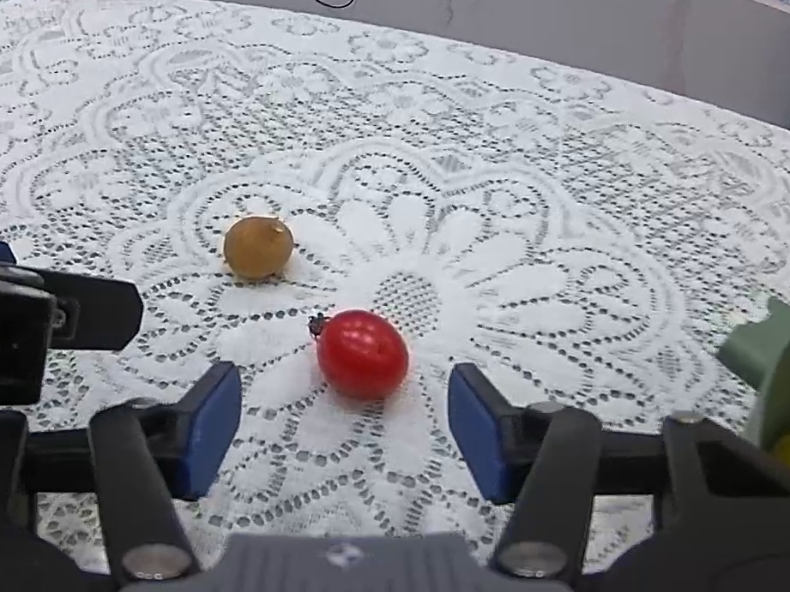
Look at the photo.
1. To centre the round brown fruit located at column 258, row 246, which direction would be counterproductive to pan, right or left?
right
2. If the robot must leave behind whichever item appears nearer the bottom of the photo, which of the red tomato located at column 363, row 355 or the round brown fruit located at column 258, row 246 does it take?
the round brown fruit
